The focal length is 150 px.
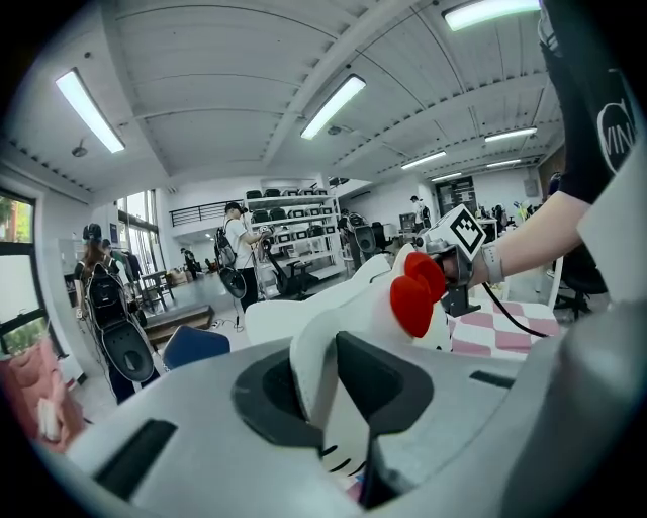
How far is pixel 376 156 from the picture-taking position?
3434 mm

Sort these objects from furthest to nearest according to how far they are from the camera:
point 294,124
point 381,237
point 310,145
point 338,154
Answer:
point 381,237
point 338,154
point 310,145
point 294,124

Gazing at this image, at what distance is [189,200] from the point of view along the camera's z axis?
17.519ft

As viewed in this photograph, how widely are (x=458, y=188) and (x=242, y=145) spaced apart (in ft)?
23.321

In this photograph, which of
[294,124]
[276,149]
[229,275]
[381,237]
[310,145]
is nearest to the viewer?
[229,275]

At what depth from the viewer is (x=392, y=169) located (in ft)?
14.181

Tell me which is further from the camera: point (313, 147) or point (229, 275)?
point (313, 147)

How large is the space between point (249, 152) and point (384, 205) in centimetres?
445.5

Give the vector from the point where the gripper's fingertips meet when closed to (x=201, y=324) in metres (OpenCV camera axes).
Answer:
(-1.910, 0.988, 1.777)

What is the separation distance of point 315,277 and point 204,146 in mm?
2733

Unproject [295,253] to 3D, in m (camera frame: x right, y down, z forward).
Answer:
(-0.719, -0.096, 3.792)

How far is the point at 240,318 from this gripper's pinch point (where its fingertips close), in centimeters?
263.0

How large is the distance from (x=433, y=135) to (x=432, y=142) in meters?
0.347

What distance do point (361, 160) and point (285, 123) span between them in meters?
2.521

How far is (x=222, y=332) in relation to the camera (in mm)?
1803

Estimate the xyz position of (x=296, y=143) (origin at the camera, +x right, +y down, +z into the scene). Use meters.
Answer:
(-0.519, -2.150, 2.465)

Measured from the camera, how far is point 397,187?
473.6cm

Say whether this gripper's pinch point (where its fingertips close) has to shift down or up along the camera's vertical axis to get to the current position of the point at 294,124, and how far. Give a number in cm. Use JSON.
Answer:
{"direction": "up", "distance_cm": 211.9}

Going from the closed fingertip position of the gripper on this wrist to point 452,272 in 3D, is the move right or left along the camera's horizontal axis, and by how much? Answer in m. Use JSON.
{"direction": "right", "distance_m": 0.173}

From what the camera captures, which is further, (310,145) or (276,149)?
(310,145)

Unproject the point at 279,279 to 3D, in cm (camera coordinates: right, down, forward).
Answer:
(-59.7, 30.0, 197.8)

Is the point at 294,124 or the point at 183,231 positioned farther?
the point at 183,231

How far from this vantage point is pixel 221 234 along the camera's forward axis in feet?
5.211

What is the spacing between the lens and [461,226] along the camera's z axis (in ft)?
0.571

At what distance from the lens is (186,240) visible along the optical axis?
5733mm

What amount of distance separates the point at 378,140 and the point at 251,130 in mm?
2365

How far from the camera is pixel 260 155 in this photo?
8.452 feet
